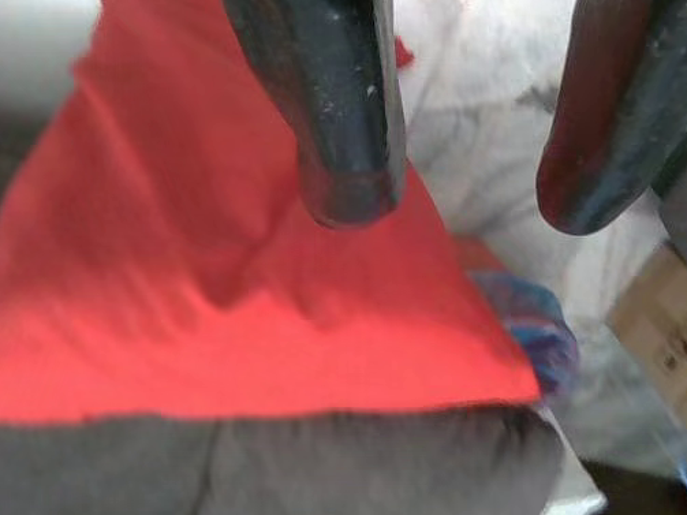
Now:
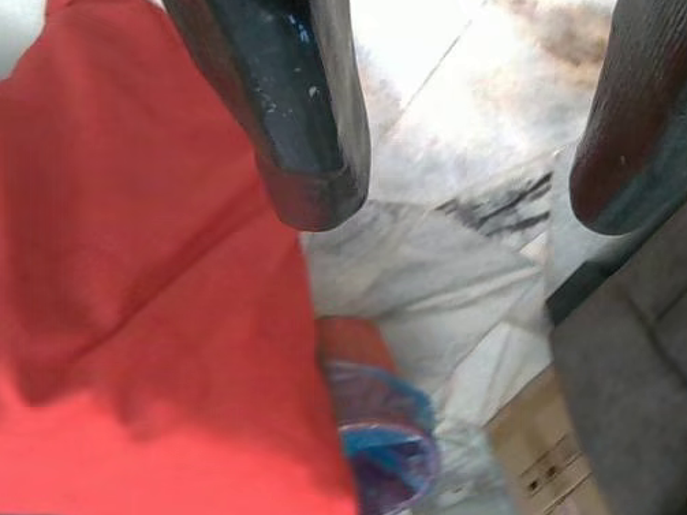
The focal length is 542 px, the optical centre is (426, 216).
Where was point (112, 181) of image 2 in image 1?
[218, 109]
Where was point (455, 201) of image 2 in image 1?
[534, 90]
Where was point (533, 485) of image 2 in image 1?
[670, 362]
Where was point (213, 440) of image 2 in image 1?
[389, 322]
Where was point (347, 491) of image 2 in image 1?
[522, 359]
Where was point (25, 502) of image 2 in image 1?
[239, 401]
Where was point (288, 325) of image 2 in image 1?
[421, 216]
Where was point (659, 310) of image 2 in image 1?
out of view
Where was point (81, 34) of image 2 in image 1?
out of view
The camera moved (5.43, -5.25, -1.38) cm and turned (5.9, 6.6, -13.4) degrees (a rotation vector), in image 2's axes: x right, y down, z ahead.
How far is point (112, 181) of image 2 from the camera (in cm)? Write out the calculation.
Match in image 1: (218, 109)
Lens distortion: small
Without the rotation = (218, 109) rotated by (-5.9, -6.6, 13.4) degrees = (174, 108)
Shift in y = 108 - 181 = -73 px
Pixels from centre = 108 - 216 = -108 px
Depth = (focal length × move down - pixels from centre × move ahead) / shift = (542 × (-5.25) - (-108) × (-1.38)) / (-73) = (-2845.5 - 149.04) / (-73) = -2994.54 / (-73) = 41.0 cm
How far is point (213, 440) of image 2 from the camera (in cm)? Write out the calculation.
Match in image 1: (389, 322)
Lens distortion: small
Without the rotation = (389, 322) rotated by (-5.9, -6.6, 13.4) degrees = (293, 364)
Shift in x = 293 - 213 = 80 px
Pixels from centre = 293 - 426 = -133 px
Depth = (focal length × move right - pixels from centre × move ahead) / shift = (542 × 5.43 - (-133) × (-1.38)) / 80 = (2943.06 - 183.54) / 80 = 2759.52 / 80 = 34.5 cm
